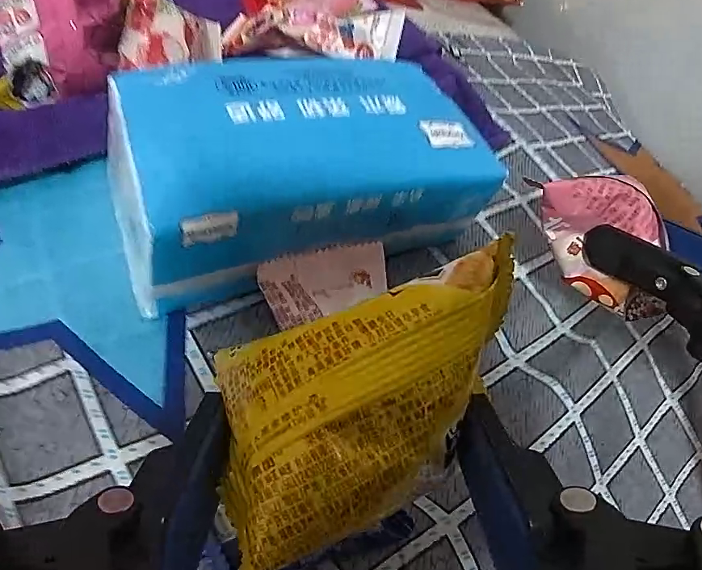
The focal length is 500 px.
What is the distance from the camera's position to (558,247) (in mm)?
202

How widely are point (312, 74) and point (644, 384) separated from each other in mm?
232

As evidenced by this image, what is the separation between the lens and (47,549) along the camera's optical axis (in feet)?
0.209

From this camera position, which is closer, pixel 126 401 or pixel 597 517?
pixel 597 517

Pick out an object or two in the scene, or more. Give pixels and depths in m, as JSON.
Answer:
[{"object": "yellow crinkly snack packet", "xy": [355, 420], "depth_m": 0.092}]

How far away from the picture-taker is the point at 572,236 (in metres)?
0.196

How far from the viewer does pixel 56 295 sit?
16.9cm

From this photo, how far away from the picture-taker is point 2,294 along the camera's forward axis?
0.525 ft

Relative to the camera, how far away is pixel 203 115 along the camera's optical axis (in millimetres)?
164

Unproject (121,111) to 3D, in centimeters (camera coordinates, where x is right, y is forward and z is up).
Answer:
(-8.3, 15.8, 6.3)

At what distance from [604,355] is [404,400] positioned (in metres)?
0.186

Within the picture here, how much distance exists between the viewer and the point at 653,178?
0.392 meters

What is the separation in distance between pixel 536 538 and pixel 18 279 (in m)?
0.193

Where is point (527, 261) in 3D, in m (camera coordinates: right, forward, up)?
(0.099, 0.265, 0.013)

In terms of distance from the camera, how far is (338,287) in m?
0.191

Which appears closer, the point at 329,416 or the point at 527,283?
the point at 329,416

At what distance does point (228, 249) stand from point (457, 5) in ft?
1.655

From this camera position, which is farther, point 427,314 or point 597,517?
point 427,314
